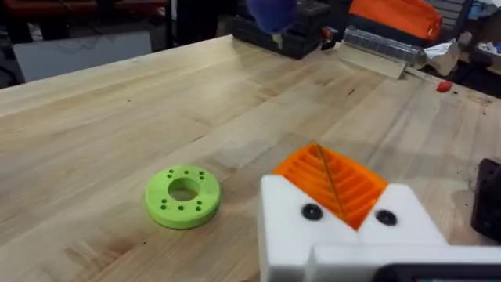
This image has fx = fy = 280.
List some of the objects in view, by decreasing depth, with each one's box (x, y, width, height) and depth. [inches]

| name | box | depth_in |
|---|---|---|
| white board | [13, 31, 139, 51] | 51.6 |
| black plastic part | [231, 16, 90, 44] | 30.5 |
| black tool case | [231, 0, 99, 60] | 30.2 |
| black plastic part | [237, 0, 93, 35] | 29.1 |
| orange bag | [349, 0, 93, 41] | 28.2 |
| black plastic part | [471, 159, 30, 84] | 15.3 |
| green plastic ring | [145, 165, 76, 65] | 12.4 |

